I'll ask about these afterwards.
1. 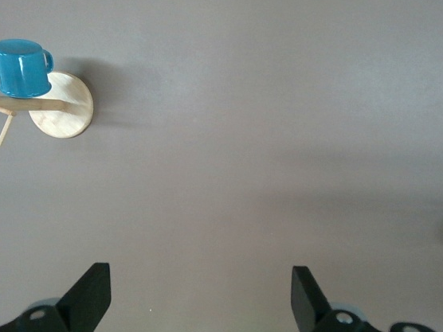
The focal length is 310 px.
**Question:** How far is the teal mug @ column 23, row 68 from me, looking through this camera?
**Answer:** 0.454 m.

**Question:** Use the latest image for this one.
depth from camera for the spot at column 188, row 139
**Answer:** Maybe 0.619 m.

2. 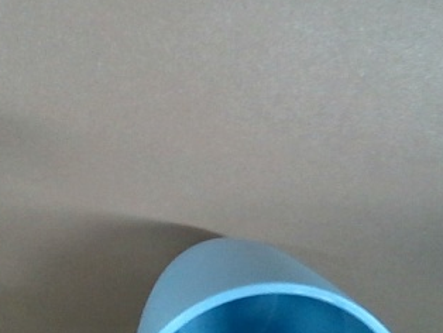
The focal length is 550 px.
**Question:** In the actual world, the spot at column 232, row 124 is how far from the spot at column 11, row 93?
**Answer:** ~0.090 m

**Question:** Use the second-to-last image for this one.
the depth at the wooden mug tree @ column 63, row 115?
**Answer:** Its depth is about 0.608 m.

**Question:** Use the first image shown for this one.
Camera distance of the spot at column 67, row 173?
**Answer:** Close to 0.642 m.

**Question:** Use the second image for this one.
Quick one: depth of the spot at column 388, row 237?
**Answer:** Around 0.249 m.

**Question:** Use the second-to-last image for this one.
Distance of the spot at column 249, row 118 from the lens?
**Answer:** Its depth is about 0.607 m.

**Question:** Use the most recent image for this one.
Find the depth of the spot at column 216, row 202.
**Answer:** Somewhere near 0.234 m.

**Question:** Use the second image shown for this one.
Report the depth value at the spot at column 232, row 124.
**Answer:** The camera is 0.230 m from the spot at column 232, row 124.

